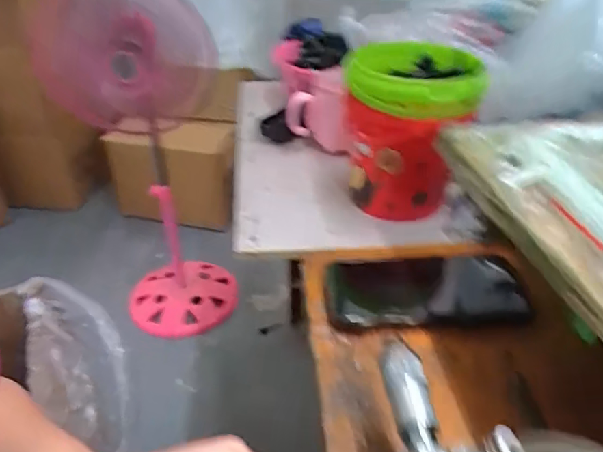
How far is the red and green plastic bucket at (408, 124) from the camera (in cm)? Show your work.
Opposite edges: (412, 40), (412, 220)
Real size ≈ 18.9 cm
Size in pixels = 220 - 40 = 180 px
Focal length ≈ 490 px
Depth = focal length * real size / size in pixels = 490 * 18.9 / 180 = 51.5 cm
